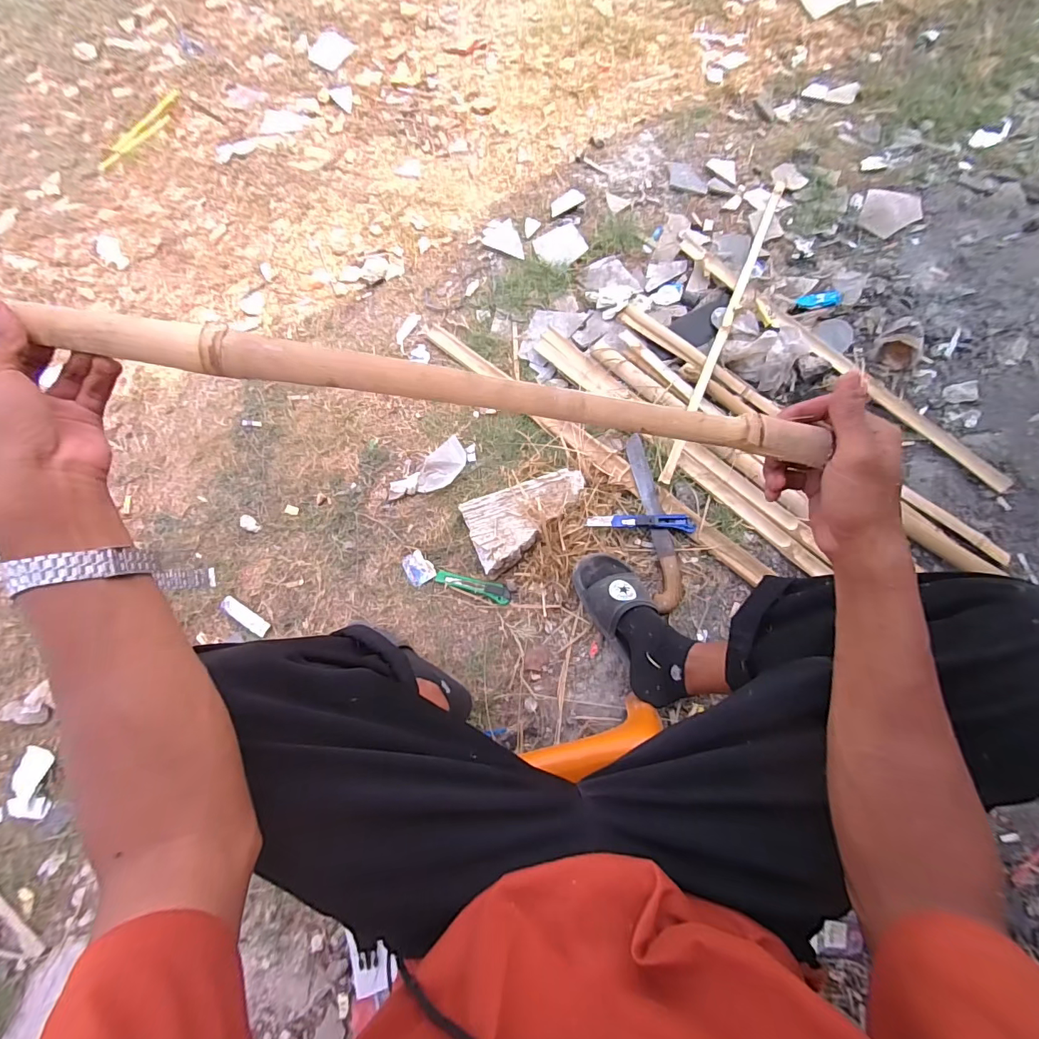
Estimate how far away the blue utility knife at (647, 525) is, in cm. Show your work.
Edge pixels: (587, 519), (696, 527)
True size across the line of sight: about 19.2 cm
Size in the image = sqrt((696 - 587)^2 + (527 - 519)^2) = 109 px
Focal length: about 450 px
Depth = focal length * true size / size in the image = 450 * 19.2 / 109 = 79.3 cm
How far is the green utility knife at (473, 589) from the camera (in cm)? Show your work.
Edge pixels: (435, 577), (512, 598)
True size across the line of sight: about 14.3 cm
Size in the image = sqrt((512 - 435)^2 + (598 - 577)^2) = 80 px
Depth = focal length * true size / size in the image = 450 * 14.3 / 80 = 80.4 cm
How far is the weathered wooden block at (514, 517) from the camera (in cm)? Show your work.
Edge pixels: (465, 526), (585, 480)
True size across the line of sight: about 22.9 cm
Size in the image = sqrt((585 - 465)^2 + (526 - 480)^2) = 129 px
Depth = focal length * true size / size in the image = 450 * 22.9 / 129 = 79.9 cm
